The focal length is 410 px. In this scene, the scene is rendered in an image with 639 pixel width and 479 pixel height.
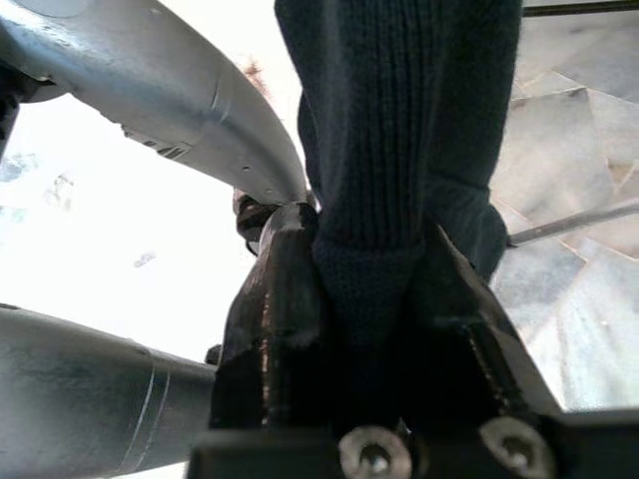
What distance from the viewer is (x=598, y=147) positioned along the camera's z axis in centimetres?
82.6

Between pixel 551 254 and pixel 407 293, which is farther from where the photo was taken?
pixel 551 254

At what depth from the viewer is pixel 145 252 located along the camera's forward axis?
912 millimetres

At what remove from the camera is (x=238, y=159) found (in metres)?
0.346

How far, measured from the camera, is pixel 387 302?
6.0cm

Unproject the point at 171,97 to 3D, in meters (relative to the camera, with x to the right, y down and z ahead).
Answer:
(-0.100, -0.094, 0.269)

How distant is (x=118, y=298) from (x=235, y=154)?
2.300ft

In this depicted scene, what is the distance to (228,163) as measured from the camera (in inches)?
13.64

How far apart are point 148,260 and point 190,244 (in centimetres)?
10.5

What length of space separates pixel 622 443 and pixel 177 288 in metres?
0.890

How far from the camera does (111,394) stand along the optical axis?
0.731ft

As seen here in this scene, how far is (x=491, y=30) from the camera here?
0.251 feet

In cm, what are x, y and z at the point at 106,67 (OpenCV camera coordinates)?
(-12.9, -10.2, 24.0)

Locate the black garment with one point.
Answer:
(398, 150)

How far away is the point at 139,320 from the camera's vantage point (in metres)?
0.864

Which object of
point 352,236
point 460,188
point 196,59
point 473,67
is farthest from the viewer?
point 196,59

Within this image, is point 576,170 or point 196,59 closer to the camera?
point 196,59

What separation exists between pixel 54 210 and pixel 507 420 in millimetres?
1172
